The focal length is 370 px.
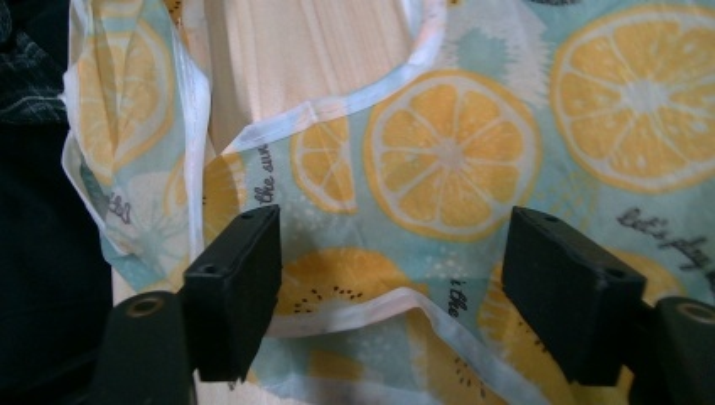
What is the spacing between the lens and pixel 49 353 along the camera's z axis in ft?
0.53

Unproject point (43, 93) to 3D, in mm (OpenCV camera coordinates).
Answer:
(-166, -57, 192)

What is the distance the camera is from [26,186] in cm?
17.9

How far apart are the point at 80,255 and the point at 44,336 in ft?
0.12

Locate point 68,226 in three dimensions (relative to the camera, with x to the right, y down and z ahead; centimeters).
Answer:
(-14.2, 1.2, 17.8)

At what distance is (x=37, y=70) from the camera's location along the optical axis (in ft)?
0.66

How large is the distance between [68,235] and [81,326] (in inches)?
1.75

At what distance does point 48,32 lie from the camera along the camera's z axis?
0.713 feet

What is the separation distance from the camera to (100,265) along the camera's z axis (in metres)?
0.18

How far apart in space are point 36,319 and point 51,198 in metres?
0.06

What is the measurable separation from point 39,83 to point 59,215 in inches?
3.03

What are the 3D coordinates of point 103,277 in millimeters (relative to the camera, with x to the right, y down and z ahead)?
(-123, 36, 176)

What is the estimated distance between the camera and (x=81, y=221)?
0.595 ft

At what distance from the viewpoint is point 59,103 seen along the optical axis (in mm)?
189

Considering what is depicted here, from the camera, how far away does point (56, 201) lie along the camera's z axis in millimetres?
181

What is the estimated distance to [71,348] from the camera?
0.16 m
